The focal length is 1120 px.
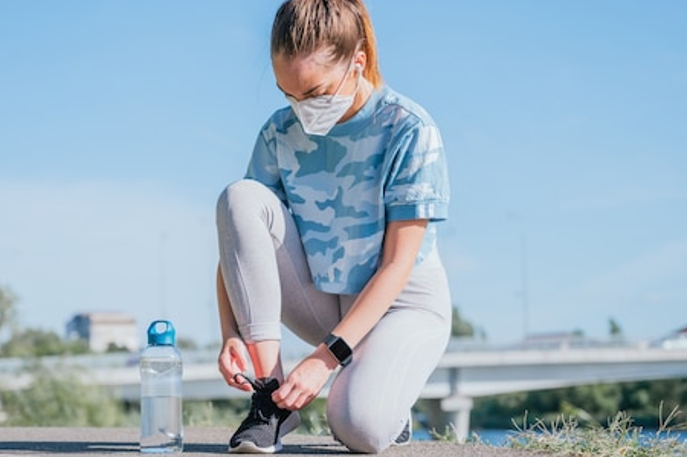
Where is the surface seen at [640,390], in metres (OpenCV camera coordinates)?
(16.63, 9.07, 63.14)

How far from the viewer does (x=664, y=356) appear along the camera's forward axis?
159 ft

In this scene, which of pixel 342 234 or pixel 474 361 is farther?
pixel 474 361

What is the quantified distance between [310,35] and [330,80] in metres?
0.22

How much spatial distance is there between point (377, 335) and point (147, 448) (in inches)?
41.1

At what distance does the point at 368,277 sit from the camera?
4.57m

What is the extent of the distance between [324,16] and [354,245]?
93 cm

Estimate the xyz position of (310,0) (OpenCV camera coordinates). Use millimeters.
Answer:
(-128, -882, 4334)

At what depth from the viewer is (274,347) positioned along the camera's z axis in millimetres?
4383

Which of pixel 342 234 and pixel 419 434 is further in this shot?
pixel 419 434

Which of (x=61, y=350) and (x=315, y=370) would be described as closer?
(x=315, y=370)

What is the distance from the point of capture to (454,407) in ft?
143

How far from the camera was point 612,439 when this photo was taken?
14.5ft

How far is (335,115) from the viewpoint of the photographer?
14.7 feet

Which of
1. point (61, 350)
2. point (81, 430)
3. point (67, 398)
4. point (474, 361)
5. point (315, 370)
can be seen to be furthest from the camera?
point (61, 350)

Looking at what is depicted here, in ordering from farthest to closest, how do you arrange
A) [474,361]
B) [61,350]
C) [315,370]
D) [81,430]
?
[61,350] > [474,361] > [81,430] > [315,370]

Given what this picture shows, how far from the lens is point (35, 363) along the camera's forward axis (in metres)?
34.3

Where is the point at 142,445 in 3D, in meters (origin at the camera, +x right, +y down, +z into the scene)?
(-0.81, 0.88, 4.48)

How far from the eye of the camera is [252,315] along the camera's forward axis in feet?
14.4

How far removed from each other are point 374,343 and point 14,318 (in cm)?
6628

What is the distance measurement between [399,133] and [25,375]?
34.0 metres

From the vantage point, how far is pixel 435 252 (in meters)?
4.81

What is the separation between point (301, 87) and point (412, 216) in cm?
66
